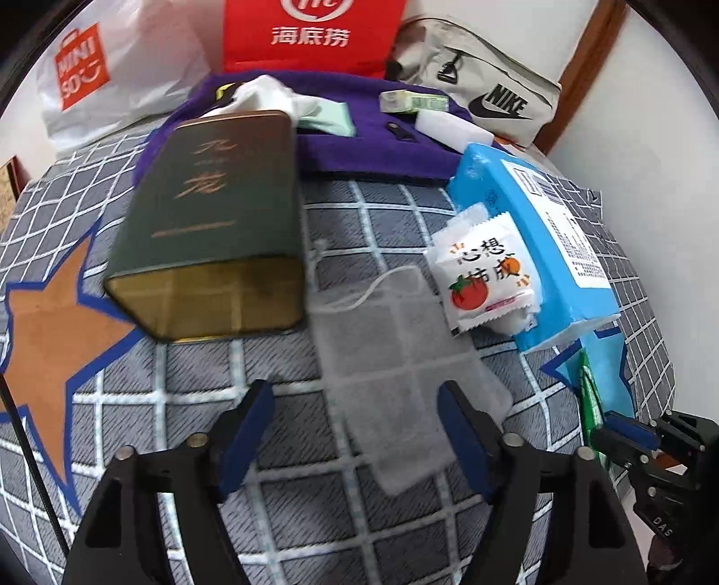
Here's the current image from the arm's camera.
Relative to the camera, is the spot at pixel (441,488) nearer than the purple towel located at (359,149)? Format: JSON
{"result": true}

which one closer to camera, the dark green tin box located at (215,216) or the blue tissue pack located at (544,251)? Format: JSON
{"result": "dark green tin box"}

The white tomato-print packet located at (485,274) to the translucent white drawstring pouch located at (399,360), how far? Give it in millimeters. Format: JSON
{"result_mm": 71}

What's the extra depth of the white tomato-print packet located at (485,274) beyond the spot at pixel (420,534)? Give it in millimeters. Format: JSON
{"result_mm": 48}

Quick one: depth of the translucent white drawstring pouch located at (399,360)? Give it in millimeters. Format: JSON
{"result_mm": 138}

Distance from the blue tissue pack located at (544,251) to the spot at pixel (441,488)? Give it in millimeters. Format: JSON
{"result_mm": 139}

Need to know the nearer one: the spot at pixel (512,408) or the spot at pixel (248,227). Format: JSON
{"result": "spot at pixel (248,227)"}

